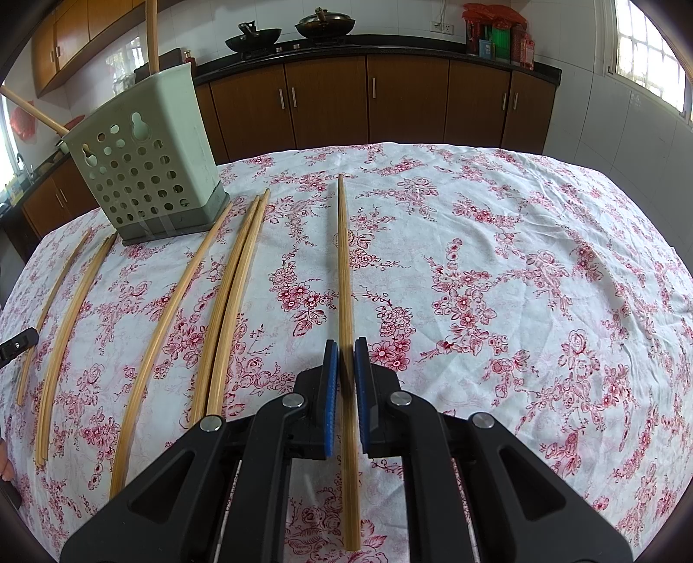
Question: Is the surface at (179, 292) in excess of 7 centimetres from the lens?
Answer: yes

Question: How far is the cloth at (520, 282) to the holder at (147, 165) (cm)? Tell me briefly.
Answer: About 28.0 centimetres, straight-line.

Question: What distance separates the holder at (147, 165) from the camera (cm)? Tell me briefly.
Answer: Around 14.8 centimetres.

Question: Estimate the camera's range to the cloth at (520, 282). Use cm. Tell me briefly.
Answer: Estimated at 14.8 centimetres.

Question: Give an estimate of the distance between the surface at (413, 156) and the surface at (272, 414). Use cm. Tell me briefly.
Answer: About 29.0 centimetres.

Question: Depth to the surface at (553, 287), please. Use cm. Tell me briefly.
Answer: Depth: 14.2 centimetres.

